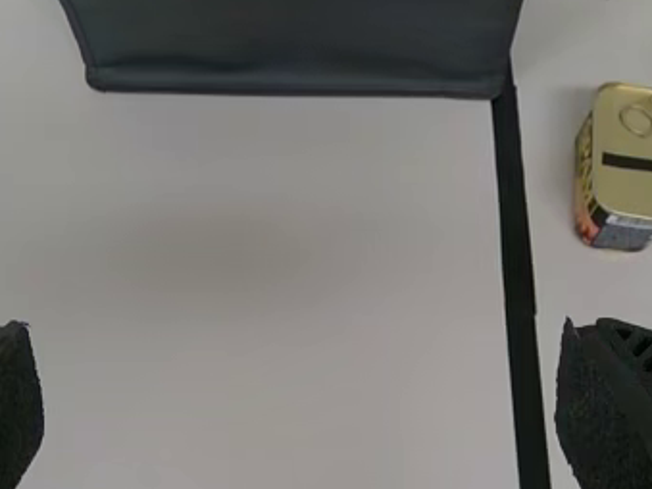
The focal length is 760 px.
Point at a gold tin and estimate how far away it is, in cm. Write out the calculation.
Pixel: (627, 164)
Endpoints: (629, 85), (629, 251)
Span in the image = 251 − 85 = 166 px
Physical span ≈ 10.7 cm
Distance = focal length × physical span ÷ span in the image = 760 × 10.7 ÷ 166 = 49.0 cm
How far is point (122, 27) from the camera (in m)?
0.499
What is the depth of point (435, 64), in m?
0.520
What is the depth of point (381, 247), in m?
0.491
